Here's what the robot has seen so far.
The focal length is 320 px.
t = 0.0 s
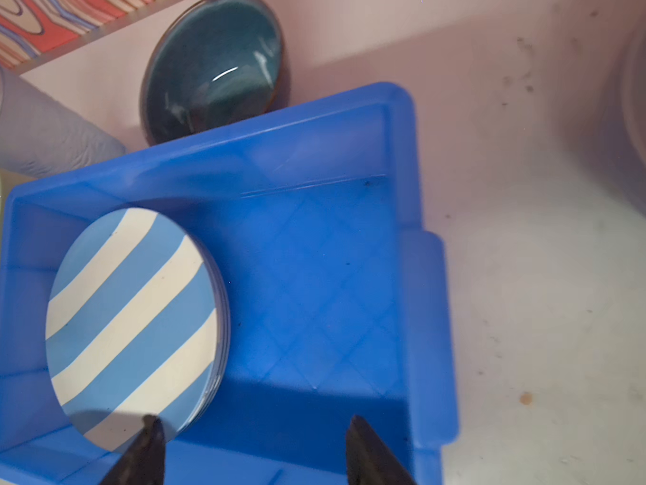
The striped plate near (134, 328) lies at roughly 25.7 cm from the camera.
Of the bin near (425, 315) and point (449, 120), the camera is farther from point (449, 120).
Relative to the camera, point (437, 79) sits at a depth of 27.6 cm.
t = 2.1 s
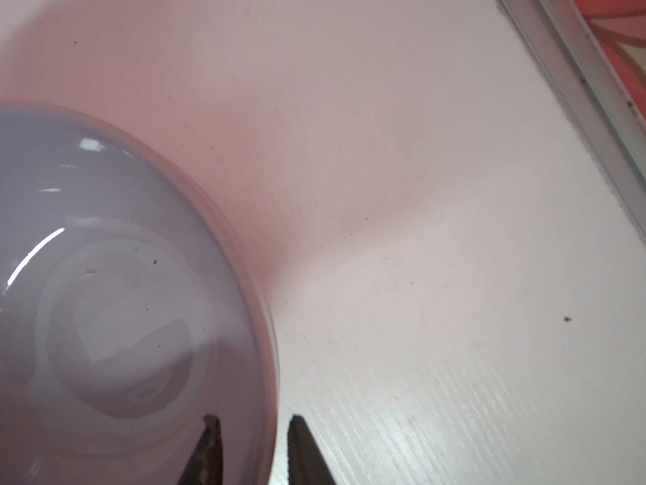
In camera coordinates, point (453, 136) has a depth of 15.1 cm.
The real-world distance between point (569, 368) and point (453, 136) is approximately 10.4 cm.
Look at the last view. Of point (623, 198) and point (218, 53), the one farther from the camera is point (623, 198).
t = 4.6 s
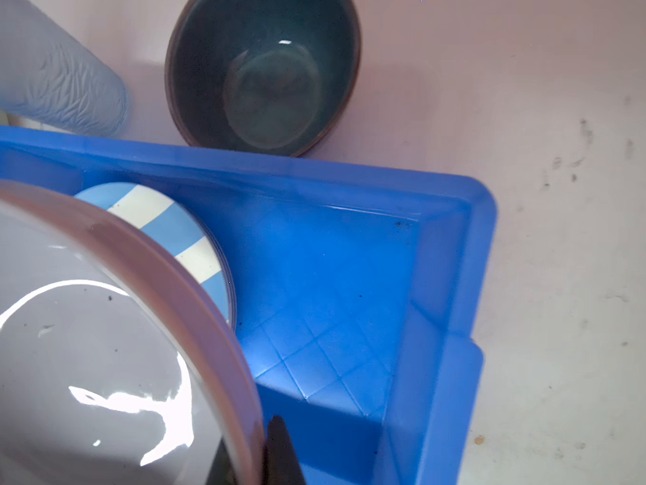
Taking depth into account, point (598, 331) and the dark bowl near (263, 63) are 31.8 cm apart.
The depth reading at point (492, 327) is 27.6 cm.
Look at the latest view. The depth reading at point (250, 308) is 28.5 cm.
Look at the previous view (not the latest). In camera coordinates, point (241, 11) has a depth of 14.0 cm.
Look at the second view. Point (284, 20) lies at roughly 14.2 cm from the camera.
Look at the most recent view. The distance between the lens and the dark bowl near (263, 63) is 27.6 cm.
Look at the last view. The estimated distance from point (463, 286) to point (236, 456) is 14.8 cm.
